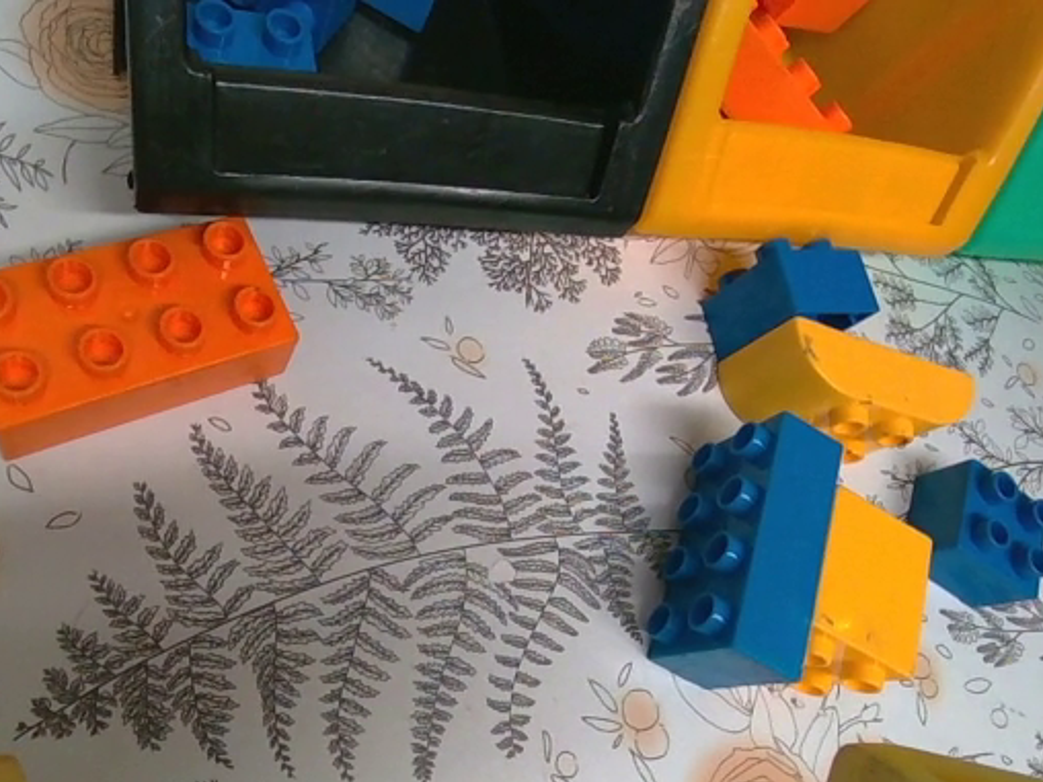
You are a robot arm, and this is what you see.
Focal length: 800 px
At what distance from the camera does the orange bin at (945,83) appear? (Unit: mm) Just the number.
234
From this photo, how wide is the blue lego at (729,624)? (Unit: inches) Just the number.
1.4
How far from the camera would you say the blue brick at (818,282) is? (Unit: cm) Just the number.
21.4
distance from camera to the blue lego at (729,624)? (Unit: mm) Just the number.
177
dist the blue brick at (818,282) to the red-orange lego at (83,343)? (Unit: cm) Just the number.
18.5
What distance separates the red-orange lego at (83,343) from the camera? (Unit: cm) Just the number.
15.2
